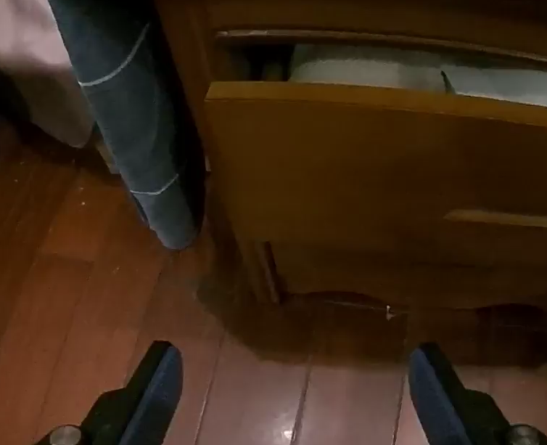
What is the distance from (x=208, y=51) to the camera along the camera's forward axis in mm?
241

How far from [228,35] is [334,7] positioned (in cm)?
6.2

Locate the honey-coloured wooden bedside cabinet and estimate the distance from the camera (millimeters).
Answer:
(445, 9), 188 millimeters

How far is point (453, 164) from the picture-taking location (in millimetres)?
230

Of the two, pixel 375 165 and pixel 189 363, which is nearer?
pixel 375 165

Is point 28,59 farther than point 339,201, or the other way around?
point 28,59

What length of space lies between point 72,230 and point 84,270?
8.2 cm

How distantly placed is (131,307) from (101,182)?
23.7cm

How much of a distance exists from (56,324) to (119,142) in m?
0.42

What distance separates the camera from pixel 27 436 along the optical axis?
492mm

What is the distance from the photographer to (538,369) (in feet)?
1.54

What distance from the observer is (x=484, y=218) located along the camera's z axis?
0.862ft

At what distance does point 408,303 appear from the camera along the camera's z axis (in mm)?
525

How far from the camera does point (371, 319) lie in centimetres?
53.5

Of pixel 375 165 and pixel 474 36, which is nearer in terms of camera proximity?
pixel 474 36

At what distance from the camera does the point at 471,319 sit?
0.52 m

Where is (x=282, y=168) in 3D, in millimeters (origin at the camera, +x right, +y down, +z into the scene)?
(5, -32, 260)

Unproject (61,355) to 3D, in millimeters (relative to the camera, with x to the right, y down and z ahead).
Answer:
(-295, 182, 550)
